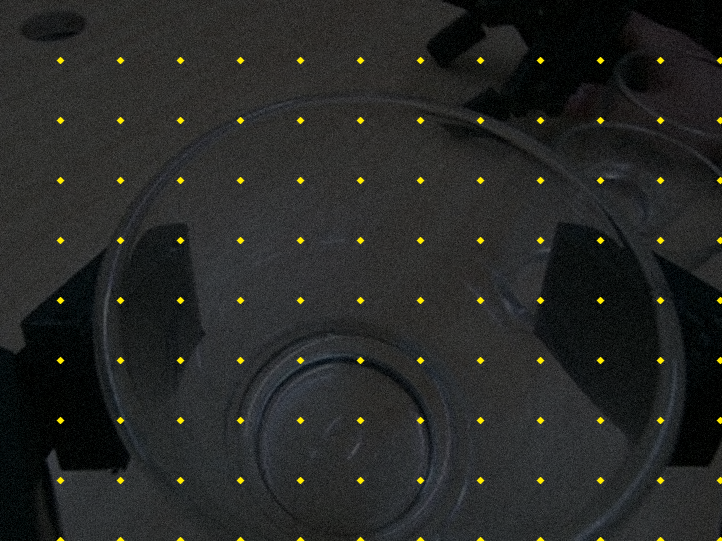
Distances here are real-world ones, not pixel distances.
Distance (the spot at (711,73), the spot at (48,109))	40.0 centimeters
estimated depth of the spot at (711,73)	27.0 centimeters
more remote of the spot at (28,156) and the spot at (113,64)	The spot at (113,64)
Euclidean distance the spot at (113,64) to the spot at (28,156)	10.7 centimeters
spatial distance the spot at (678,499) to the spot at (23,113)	41.9 centimeters
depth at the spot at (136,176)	28.6 centimeters
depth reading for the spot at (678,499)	20.5 centimeters
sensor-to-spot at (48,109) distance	31.7 centimeters
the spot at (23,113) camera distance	31.2 centimeters
